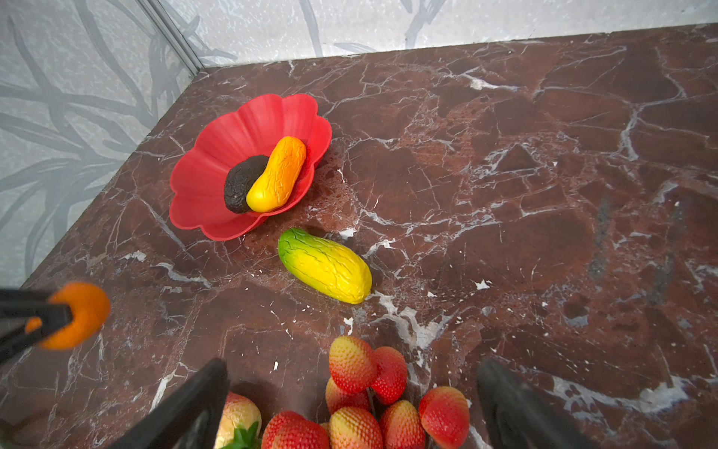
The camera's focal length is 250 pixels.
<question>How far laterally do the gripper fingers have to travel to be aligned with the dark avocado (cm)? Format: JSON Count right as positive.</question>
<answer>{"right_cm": -13.5}</answer>
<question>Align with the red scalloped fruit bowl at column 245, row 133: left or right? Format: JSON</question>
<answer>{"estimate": "left"}</answer>
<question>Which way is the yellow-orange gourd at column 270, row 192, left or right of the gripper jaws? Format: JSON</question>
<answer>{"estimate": "left"}</answer>
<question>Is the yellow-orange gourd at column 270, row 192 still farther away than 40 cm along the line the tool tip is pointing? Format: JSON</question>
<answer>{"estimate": false}</answer>
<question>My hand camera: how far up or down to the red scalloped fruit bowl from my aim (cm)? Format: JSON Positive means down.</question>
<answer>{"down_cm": -2.5}</answer>
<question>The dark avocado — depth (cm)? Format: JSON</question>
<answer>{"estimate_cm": 34.7}</answer>
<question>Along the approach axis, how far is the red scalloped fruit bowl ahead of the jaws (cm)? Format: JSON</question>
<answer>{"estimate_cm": 39.7}</answer>
